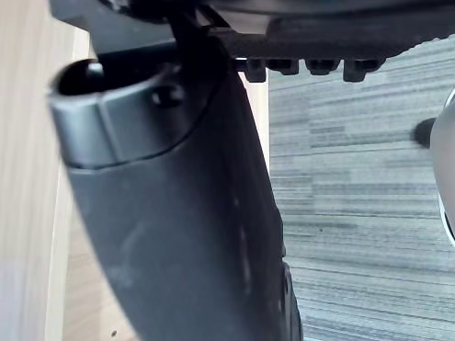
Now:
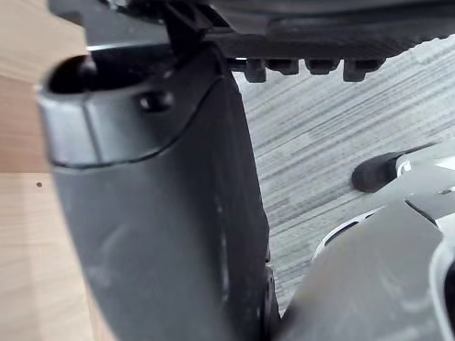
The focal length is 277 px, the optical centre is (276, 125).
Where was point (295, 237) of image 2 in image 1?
[338, 163]
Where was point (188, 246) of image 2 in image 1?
moved
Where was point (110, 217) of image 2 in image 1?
moved
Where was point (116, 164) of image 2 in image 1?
moved
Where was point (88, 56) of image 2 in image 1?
on the gripper
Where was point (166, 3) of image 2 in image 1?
on the gripper
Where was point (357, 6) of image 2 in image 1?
on the gripper
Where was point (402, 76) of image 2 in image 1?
out of view
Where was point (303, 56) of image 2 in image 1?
on the gripper
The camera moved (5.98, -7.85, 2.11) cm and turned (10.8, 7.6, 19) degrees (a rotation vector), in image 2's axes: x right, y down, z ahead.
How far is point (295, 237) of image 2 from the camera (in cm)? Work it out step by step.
Same point in image 1: (338, 163)
Lens distortion: small
Without the rotation = (338, 163) rotated by (-10.8, -7.6, -19) degrees = (320, 199)
Shift in y = 199 − 237 = -38 px
Pixels from centre = 199 − 125 = 74 px
Depth = (focal length × move down − pixels from centre × move ahead) ÷ shift = (277 × (-7.85) − 74 × 2.11) ÷ (-38) = (-2174.45 − 156.14) ÷ (-38) = -2330.59 ÷ (-38) = 61.3 cm
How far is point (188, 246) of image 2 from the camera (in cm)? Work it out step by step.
Same point in image 1: it moved, so can't triangulate
Estimated depth ≈ 5.2 cm
